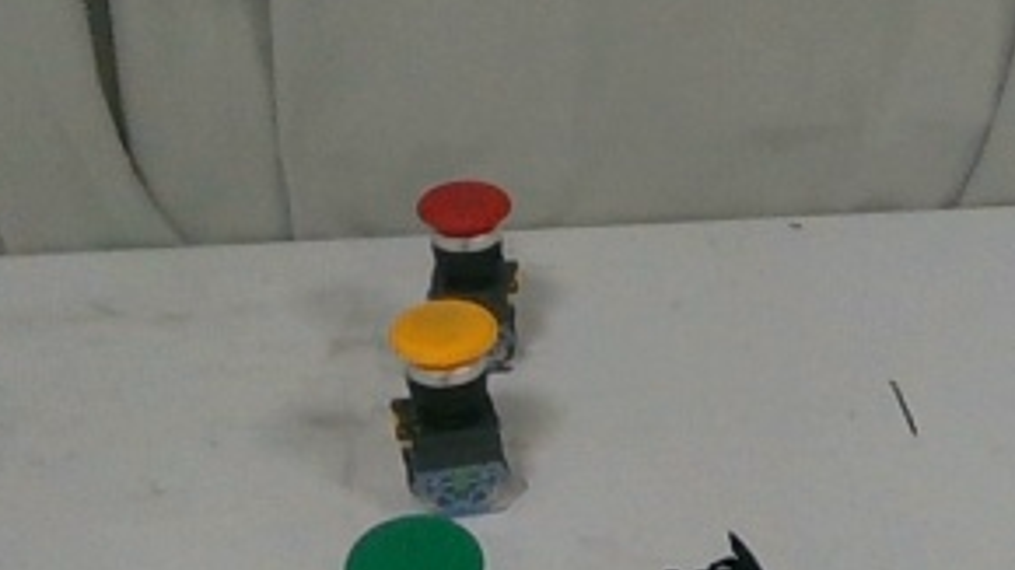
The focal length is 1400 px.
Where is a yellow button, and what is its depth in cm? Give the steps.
Position in the image: (439, 337)
Edge pixels: (390, 335), (498, 335)
Size in pixels = 498 - 390 = 108 px
True size ≈ 3.8 cm
Depth = focal length · true size / size in pixels = 1400 · 3.8 / 108 = 49.3 cm
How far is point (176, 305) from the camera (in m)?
0.644
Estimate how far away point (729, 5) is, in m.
0.618
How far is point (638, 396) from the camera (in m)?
0.572
